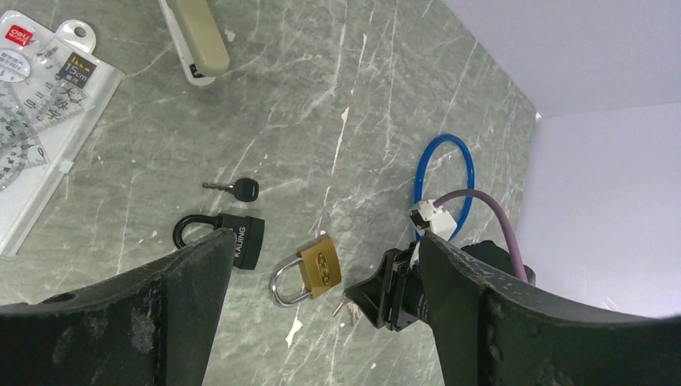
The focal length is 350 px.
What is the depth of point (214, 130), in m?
0.368
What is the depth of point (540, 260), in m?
0.850
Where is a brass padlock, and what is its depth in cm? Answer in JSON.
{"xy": [318, 263], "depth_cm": 44.5}
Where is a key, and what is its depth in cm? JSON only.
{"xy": [244, 188], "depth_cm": 38.7}
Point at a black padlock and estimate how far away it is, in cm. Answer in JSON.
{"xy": [246, 227], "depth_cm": 37.0}
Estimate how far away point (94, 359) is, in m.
0.065
